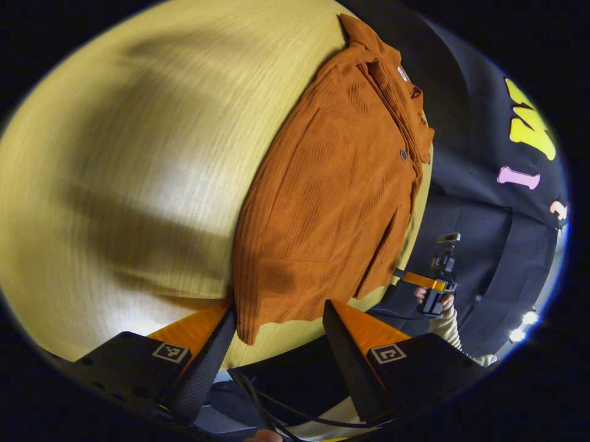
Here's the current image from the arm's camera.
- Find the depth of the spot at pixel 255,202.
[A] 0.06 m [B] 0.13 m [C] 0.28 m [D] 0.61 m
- [B] 0.13 m
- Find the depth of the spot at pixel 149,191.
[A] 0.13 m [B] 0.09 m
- [B] 0.09 m
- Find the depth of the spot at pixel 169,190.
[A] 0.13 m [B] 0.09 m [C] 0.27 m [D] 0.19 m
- [B] 0.09 m
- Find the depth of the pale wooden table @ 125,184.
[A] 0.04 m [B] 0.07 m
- [B] 0.07 m
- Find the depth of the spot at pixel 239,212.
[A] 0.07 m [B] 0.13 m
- [B] 0.13 m
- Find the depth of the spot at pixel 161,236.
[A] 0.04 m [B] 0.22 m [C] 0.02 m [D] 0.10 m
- [D] 0.10 m
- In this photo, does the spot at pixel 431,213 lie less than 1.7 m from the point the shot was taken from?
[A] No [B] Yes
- [B] Yes
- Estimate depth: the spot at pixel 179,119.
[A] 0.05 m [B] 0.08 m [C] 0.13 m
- [B] 0.08 m
